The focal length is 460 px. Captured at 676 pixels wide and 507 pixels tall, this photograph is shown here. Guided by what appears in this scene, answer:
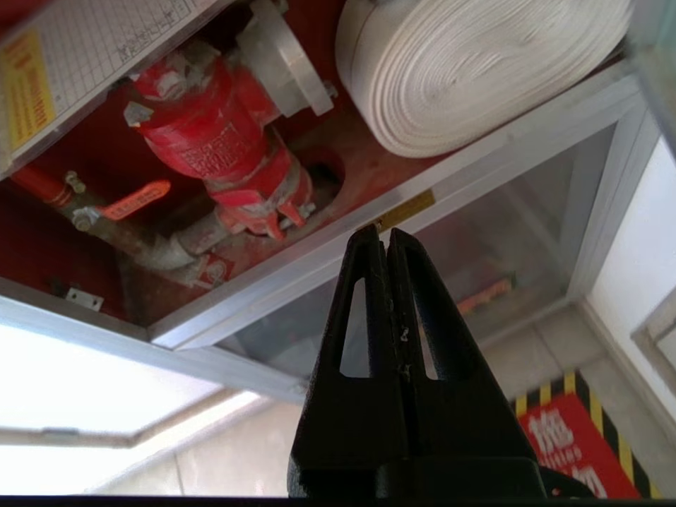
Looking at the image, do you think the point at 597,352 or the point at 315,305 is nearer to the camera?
the point at 315,305

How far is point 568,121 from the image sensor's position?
1.528ft

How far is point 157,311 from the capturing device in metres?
0.548

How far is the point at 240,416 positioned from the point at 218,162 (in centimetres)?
127.6

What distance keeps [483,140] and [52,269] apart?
1.520 ft

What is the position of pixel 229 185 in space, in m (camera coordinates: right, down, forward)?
(-0.105, -0.066, 0.445)

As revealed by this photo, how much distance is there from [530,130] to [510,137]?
0.021 m

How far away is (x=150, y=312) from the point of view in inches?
21.71

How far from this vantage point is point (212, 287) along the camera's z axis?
0.539 m

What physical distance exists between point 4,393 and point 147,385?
0.301 m

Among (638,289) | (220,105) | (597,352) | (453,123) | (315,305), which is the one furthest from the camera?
(597,352)

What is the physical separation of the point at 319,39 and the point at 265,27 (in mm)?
130

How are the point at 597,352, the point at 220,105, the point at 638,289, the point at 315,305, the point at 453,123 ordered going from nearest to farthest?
the point at 220,105
the point at 453,123
the point at 315,305
the point at 638,289
the point at 597,352

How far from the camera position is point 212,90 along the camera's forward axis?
0.352m

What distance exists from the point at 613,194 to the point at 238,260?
1.840 ft

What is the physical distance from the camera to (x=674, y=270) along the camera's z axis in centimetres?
70.6

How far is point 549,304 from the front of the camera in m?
1.078

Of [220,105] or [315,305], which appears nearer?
[220,105]

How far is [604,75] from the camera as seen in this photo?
1.472 feet

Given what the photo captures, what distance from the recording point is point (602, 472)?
1073 mm

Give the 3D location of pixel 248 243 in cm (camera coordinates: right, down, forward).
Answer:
(-10.6, -1.1, 54.7)

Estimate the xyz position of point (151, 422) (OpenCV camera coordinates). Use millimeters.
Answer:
(-558, 507, 1368)

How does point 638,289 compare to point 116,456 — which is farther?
point 116,456
